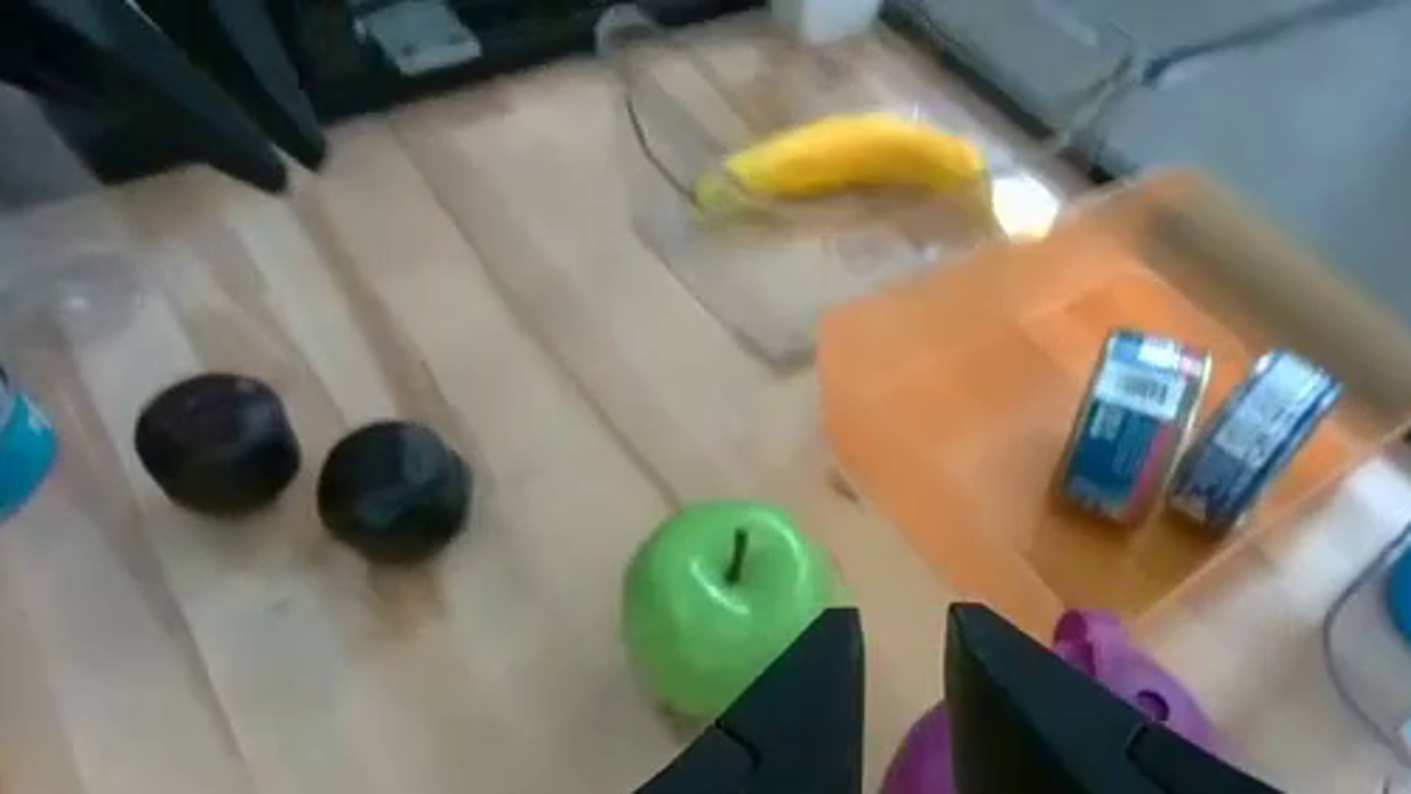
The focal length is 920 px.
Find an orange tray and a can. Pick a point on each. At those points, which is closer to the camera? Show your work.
Orange tray: at (956, 356), depth ≈ 48.3 cm
Can: at (1150, 381), depth ≈ 37.6 cm
Compare the depths: 37.6 < 48.3
Closer to the camera: can
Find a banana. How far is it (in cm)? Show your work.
Location: (868, 150)
Edge pixels: (705, 171), (974, 145)
Size in the image = √((974 - 705)² + (171 - 145)²) = 270 px
Real size ≈ 15.7 cm
Distance from the camera = focal length · real size / size in the image = 920 · 15.7 / 270 = 53.5 cm
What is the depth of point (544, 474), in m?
0.415
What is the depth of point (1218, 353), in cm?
50.7
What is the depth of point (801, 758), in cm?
6.9
